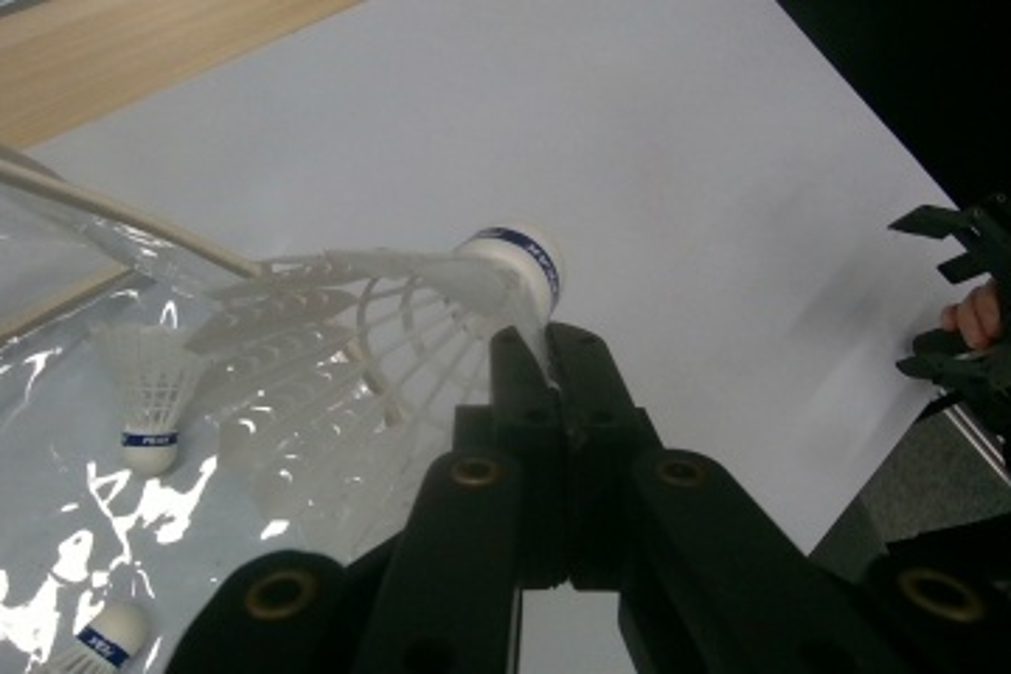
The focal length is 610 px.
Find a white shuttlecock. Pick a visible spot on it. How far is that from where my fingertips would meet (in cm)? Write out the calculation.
Where the fingertips would meet: pixel (536, 377), depth ~ 11.4 cm
White shuttlecock: pixel (158, 369), depth ~ 31.3 cm
Ahead = object depth - fingertip depth = 31.3 - 11.4 = 19.9 cm
Right of the fingertips ~ -17.7 cm
Down from the fingertips ~ 0.9 cm
Distance = sqrt(ahead**2 + right**2 + down**2) = sqrt(19.9**2 + (-17.7)**2 + 0.9**2) = 26.6 cm
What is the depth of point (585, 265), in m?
0.428
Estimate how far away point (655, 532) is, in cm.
6.4
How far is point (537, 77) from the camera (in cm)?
45.9
